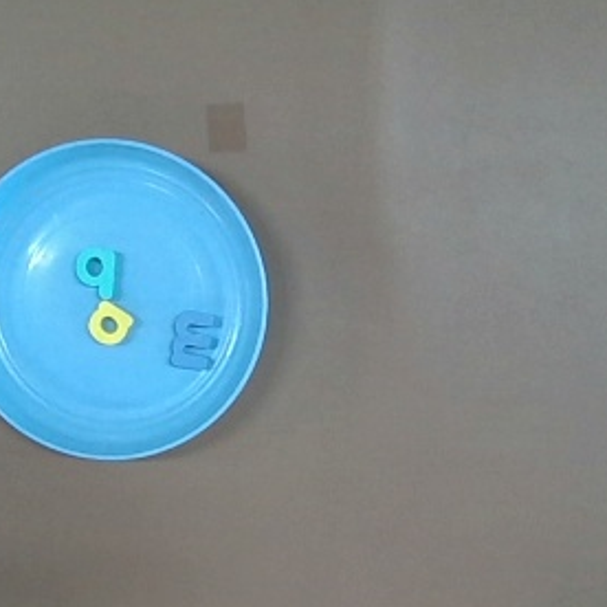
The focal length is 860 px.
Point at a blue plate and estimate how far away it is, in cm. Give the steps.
Location: (108, 280)
Edge pixels: (108, 139), (108, 458)
Size in the image = 458 - 139 = 319 px
Real size ≈ 19.9 cm
Distance from the camera = focal length * real size / size in the image = 860 * 19.9 / 319 = 53.6 cm
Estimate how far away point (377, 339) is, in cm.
55.9
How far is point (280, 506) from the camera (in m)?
0.574
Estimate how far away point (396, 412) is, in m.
0.565
